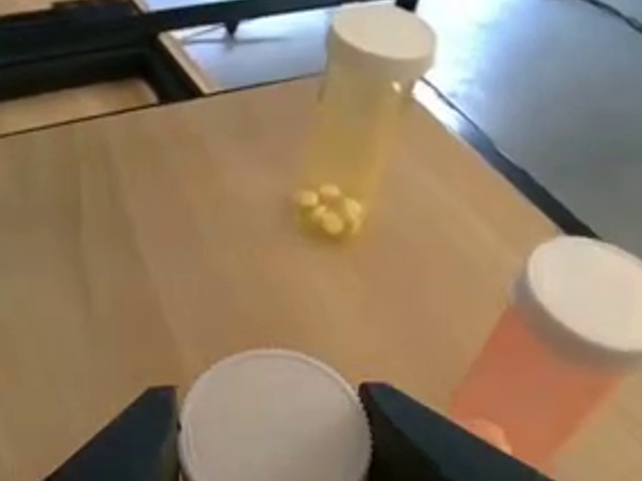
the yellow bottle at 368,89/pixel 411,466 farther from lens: yellow bottle at 368,89
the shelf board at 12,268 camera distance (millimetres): 184
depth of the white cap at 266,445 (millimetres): 92
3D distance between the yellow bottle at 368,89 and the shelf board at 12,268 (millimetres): 102
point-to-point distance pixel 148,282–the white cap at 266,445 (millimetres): 108
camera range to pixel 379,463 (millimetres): 93
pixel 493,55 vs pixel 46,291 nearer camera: pixel 46,291
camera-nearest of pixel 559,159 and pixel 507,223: pixel 507,223
